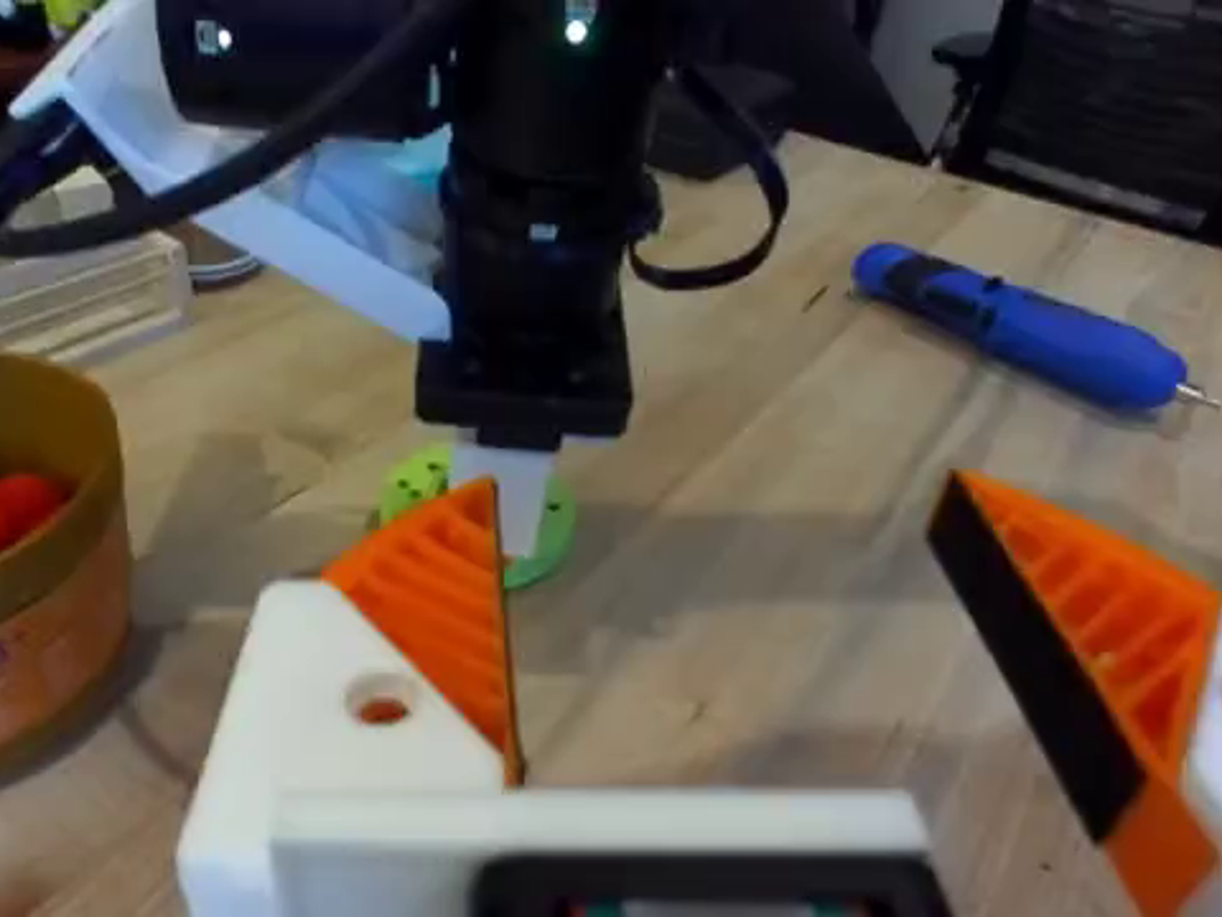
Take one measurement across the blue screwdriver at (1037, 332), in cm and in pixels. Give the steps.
Physical size ≈ 4.3 cm
Edges: (1022, 367), (1052, 299)
Size in pixels = √((1052 − 1022)² + (367 − 299)²) = 74 px
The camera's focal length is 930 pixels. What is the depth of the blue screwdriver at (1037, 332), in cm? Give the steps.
Distance from the camera = focal length × physical size / size in pixels = 930 × 4.3 / 74 = 54.0 cm
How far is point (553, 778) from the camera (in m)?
0.328
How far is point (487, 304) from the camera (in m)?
0.273
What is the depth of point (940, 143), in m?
1.742
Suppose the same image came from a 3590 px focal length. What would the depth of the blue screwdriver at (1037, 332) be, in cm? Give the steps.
Distance from the camera = focal length × physical size / size in pixels = 3590 × 4.3 / 74 = 208.6 cm
